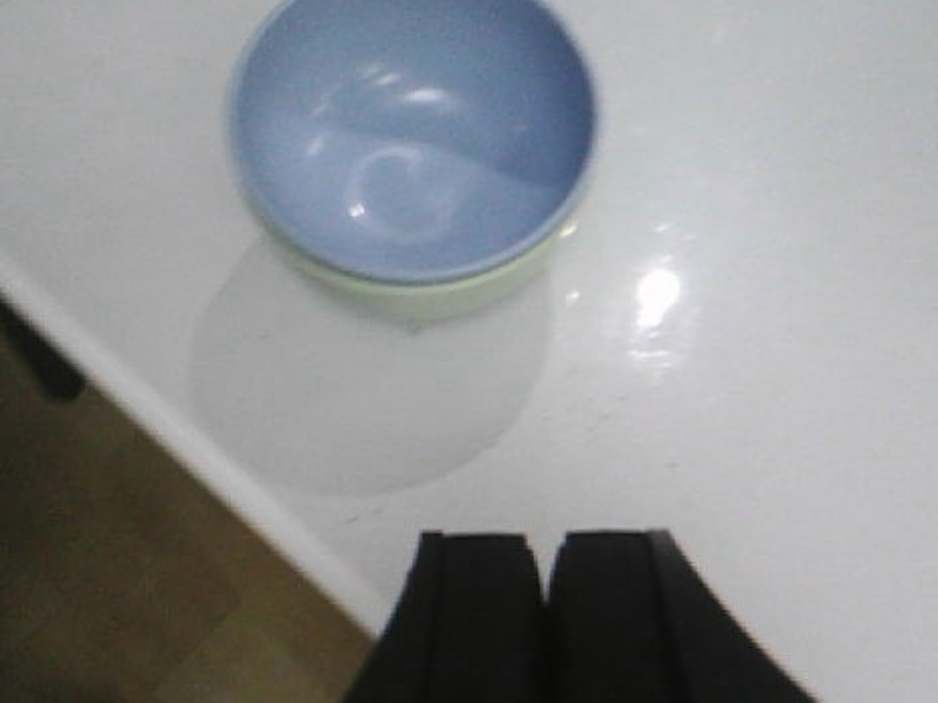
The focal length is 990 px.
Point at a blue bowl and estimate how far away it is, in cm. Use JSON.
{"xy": [415, 116], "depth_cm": 42.4}
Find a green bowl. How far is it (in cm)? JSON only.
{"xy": [419, 297], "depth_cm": 35.3}
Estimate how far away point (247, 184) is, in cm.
35.2
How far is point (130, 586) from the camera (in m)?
1.113
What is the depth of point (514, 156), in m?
0.413
